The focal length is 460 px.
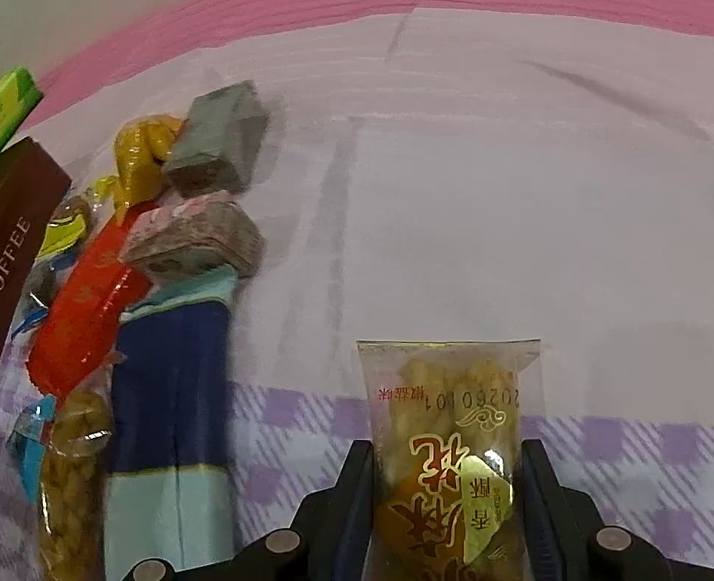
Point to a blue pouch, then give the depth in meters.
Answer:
[171,420], 0.136 meters

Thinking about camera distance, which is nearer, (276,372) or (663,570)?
(663,570)

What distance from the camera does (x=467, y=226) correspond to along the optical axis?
0.156 m

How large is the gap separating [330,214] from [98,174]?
0.629 feet

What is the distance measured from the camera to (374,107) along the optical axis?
20.6 cm

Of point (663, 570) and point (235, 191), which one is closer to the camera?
point (663, 570)

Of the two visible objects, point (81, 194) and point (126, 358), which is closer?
point (126, 358)

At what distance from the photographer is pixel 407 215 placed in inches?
6.54

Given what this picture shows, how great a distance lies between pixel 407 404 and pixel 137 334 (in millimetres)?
108

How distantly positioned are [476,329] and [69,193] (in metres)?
0.286

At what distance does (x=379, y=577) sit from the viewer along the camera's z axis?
0.094 metres

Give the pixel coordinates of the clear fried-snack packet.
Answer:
(449, 487)

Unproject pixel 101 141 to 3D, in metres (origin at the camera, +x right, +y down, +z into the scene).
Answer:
(-0.193, -0.112, 0.289)

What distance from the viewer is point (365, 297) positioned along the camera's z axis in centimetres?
15.4

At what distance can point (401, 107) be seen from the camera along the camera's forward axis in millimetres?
200

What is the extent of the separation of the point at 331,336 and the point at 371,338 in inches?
0.56

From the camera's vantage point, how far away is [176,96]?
0.280 meters

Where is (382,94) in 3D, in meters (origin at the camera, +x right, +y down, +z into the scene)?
(0.009, -0.096, 0.210)

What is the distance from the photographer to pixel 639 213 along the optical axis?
0.459ft
